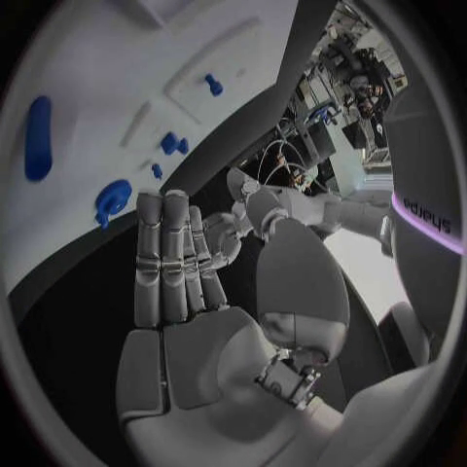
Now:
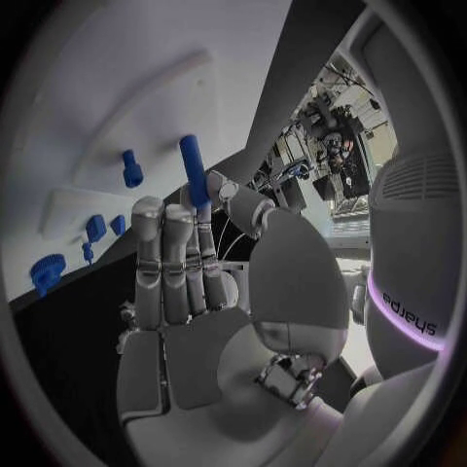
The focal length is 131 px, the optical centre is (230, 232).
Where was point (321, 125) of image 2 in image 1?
[346, 66]
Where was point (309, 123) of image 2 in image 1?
[333, 64]
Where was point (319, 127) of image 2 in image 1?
[344, 69]
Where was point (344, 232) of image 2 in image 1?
[376, 184]
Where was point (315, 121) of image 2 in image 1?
[339, 62]
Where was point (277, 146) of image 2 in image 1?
[301, 89]
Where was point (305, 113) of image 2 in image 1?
[326, 55]
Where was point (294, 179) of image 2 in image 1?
[321, 123]
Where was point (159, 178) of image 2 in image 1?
[217, 105]
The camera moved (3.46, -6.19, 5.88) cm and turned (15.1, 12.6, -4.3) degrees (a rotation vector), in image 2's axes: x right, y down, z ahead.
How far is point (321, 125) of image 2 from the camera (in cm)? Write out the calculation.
Same point in image 1: (346, 66)
Lens distortion: too large to triangulate
Depth ≈ 153.7 cm
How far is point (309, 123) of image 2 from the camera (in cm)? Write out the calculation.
Same point in image 1: (333, 64)
Lens distortion: too large to triangulate
Depth ≈ 173.2 cm
